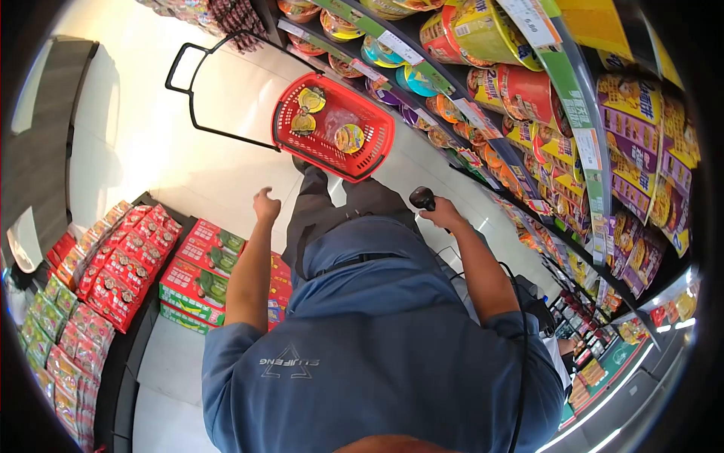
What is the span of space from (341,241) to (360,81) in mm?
804

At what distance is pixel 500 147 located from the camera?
1.629 feet

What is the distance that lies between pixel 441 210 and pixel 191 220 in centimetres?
123.5

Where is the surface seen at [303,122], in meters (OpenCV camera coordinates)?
(-0.218, -0.425, 0.936)

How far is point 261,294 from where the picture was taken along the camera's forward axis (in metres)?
0.397

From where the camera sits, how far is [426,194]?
0.590m

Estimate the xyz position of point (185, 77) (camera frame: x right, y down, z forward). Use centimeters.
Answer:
(-48.5, -40.9, 43.7)

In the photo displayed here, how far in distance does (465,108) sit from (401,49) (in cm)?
19.8

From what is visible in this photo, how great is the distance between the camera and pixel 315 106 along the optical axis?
813 mm

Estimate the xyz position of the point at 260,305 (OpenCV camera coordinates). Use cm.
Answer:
(-17.1, 15.7, 38.1)

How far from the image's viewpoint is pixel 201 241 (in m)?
1.008

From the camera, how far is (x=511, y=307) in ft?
1.043

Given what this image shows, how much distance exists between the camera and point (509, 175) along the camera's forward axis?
0.728 meters

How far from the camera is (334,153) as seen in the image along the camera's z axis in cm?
105.3

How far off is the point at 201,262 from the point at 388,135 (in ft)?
3.325

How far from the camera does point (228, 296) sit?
14.39 inches
